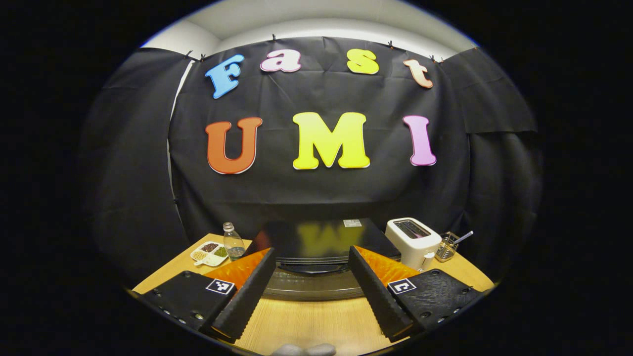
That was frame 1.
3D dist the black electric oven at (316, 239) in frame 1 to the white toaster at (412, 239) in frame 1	10 inches
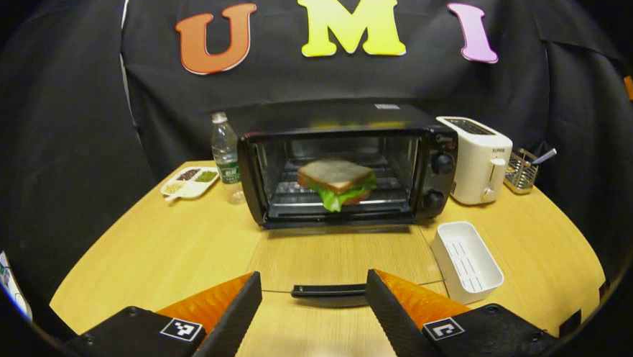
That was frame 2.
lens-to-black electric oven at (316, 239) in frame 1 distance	13 inches
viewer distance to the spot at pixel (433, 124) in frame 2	12 inches
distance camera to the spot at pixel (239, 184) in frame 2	18 inches
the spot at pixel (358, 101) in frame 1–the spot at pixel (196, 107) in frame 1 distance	33 inches
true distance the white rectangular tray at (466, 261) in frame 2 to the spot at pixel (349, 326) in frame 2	8 inches
